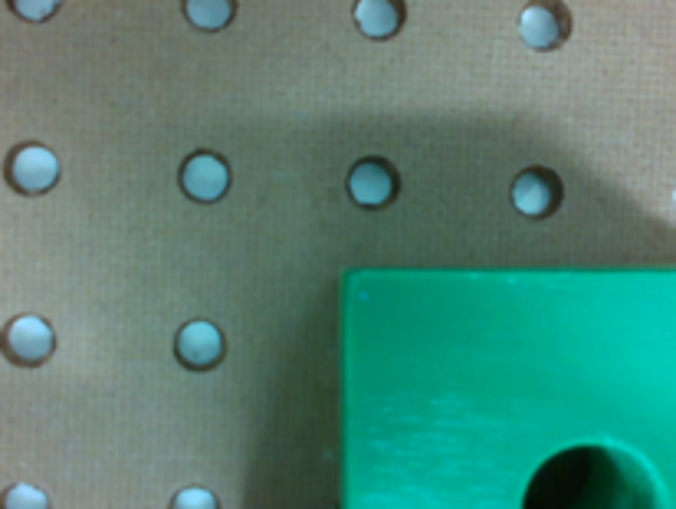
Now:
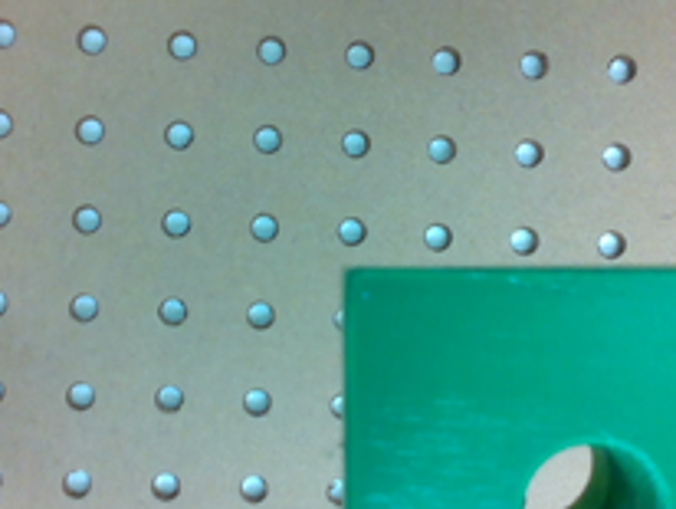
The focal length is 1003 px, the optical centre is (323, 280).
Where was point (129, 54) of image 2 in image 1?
out of view
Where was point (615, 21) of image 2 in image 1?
out of view
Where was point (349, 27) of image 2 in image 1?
out of view
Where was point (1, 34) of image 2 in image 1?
out of view
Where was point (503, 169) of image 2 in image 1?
[660, 60]
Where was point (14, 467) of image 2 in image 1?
out of view
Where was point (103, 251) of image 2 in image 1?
out of view
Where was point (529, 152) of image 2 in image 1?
out of view
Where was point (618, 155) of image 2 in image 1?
out of view
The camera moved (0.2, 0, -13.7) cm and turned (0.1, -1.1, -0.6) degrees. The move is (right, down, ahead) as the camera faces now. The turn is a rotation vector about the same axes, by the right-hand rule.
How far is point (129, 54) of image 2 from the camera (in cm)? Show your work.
In image 1: out of view, so can't triangulate
Depth by eye ≈ 28.2 cm
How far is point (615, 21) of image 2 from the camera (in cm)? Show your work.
In image 1: out of view, so can't triangulate
Depth by eye ≈ 28.8 cm
